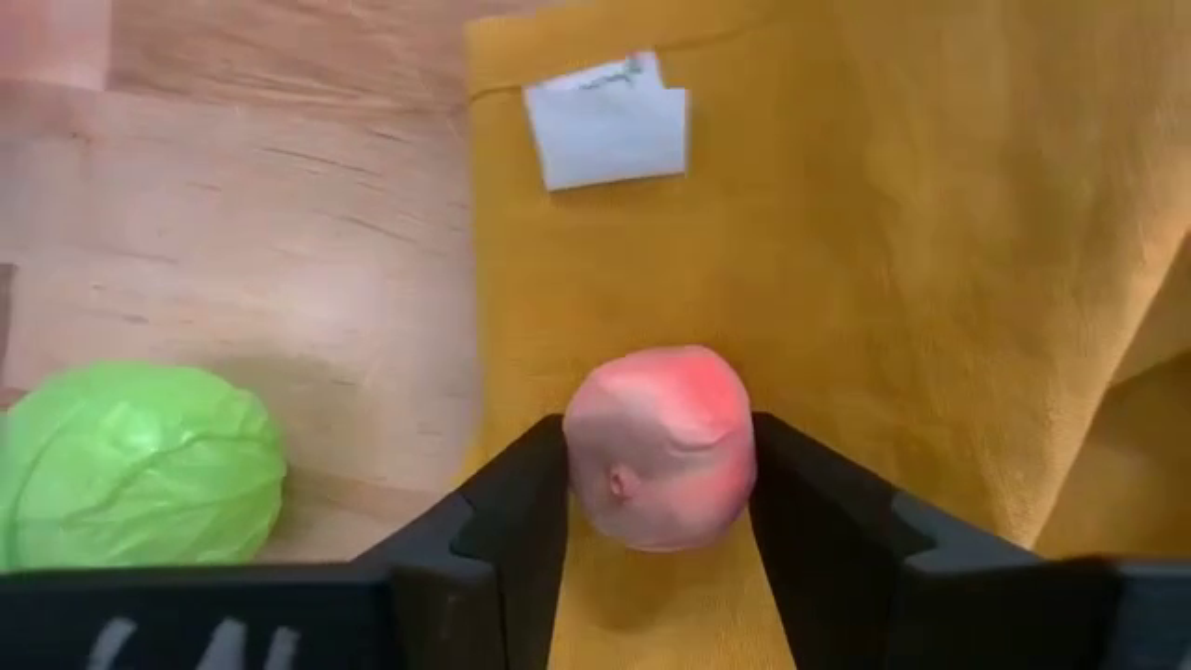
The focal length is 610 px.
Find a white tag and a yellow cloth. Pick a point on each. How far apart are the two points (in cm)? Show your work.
White tag: at (605, 112), depth ~ 10.6 cm
Yellow cloth: at (907, 242), depth ~ 9.4 cm
Gap across the image ~ 5.3 cm
Depth gap = 10.6 - 9.4 = 1.2 cm
Straight-line distance = sqrt(gap across the image**2 + depth gap**2) = sqrt(5.3**2 + 1.2**2) = 5.4 cm
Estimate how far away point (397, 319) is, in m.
0.133
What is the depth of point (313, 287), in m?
0.135
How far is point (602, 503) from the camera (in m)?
0.092
